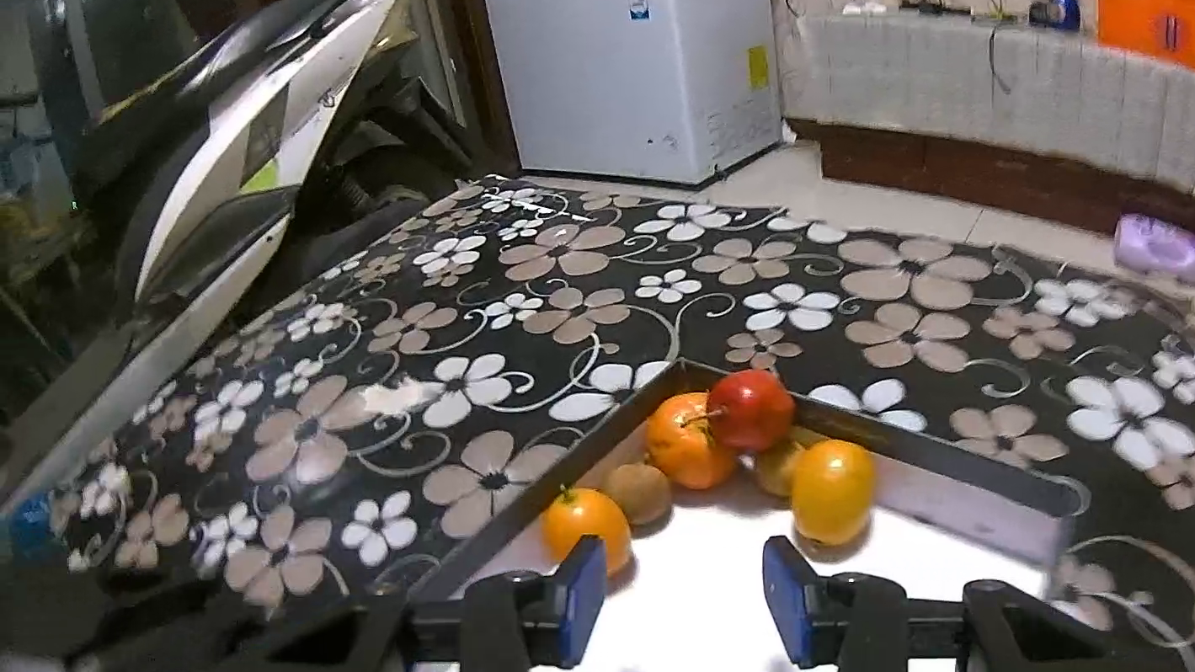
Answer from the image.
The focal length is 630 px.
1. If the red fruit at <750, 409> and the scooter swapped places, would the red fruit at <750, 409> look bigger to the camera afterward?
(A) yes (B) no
(B) no
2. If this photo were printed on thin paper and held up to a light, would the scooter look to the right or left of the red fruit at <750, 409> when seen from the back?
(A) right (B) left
(A) right
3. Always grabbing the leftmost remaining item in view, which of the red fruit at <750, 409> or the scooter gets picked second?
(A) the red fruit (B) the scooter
(A) the red fruit
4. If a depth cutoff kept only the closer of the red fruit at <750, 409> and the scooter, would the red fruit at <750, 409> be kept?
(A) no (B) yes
(B) yes
